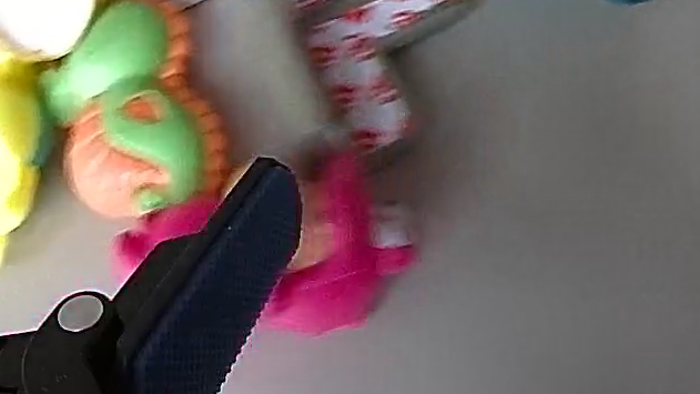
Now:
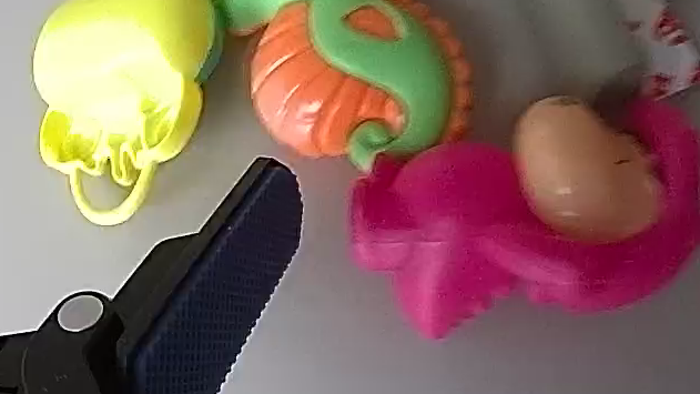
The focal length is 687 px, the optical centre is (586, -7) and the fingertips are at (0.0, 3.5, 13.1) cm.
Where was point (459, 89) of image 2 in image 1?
[211, 157]
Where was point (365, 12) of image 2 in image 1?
[137, 102]
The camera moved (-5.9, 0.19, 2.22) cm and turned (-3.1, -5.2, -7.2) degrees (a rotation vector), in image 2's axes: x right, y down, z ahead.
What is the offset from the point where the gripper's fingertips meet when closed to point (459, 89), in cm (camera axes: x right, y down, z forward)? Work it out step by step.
Match in image 1: (211, 157)
Lens distortion: too large to triangulate
Depth by eye ~ 14.1 cm
Right of the camera = (x - centre x) * depth / focal length = (459 - 586) * 14.1 / 687 = -2.6 cm
Down from the camera = (y - centre y) * depth / focal length = (89 - (-7)) * 14.1 / 687 = 2.0 cm
Offset = (right, down, depth) - fingertips = (-2.6, 2.0, 14.1) - (0.0, 3.5, 13.1) = (-2.6, -1.5, 1.0) cm
Between the fingers? maybe
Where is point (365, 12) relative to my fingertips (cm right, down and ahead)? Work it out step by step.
Match in image 1: (137, 102)
Lens distortion: too large to triangulate
Depth by eye ~ 13.9 cm
Right of the camera ~ -4.7 cm
Down from the camera ~ 0.4 cm
Offset = (right, down, depth) - fingertips = (-4.7, 0.4, 13.9) - (0.0, 3.5, 13.1) = (-4.7, -3.1, 0.8) cm
Between the fingers? no
